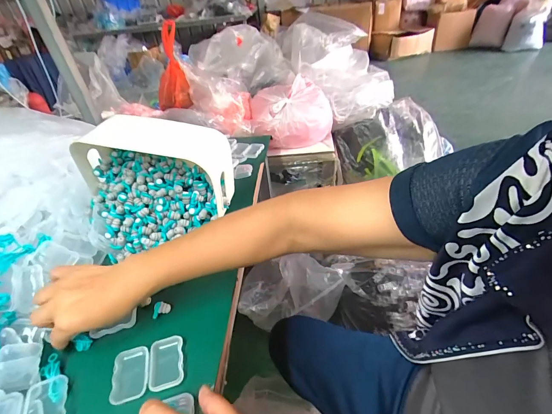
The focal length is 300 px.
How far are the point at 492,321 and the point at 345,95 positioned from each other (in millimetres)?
781

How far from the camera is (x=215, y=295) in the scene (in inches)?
16.53

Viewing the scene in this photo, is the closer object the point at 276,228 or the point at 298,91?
the point at 276,228

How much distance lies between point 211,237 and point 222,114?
53.7cm

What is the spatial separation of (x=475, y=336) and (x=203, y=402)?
249mm

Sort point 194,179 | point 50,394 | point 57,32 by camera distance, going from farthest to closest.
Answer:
point 57,32 > point 194,179 > point 50,394

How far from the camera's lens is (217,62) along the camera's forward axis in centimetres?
100.6

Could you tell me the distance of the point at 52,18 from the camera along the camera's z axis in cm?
70.2

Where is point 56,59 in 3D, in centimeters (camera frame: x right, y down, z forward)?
(-53.3, -35.8, 73.5)

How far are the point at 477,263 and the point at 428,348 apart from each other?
12.5cm

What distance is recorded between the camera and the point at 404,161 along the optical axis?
0.895 meters

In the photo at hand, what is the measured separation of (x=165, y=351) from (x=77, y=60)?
839mm

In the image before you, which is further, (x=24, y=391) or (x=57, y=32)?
(x=57, y=32)

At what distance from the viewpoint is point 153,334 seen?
0.389 meters

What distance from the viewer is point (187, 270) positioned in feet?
1.129

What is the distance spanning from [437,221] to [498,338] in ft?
0.335

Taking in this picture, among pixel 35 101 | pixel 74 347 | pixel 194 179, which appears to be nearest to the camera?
pixel 74 347

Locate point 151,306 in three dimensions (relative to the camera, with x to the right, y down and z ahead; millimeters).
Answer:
(-162, 130, 395)

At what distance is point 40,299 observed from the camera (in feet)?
1.139

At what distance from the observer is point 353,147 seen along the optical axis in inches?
39.17

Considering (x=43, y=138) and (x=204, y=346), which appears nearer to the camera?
(x=204, y=346)

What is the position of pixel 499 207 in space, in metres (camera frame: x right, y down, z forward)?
(0.167, 0.000, 0.226)

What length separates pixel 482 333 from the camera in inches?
10.11
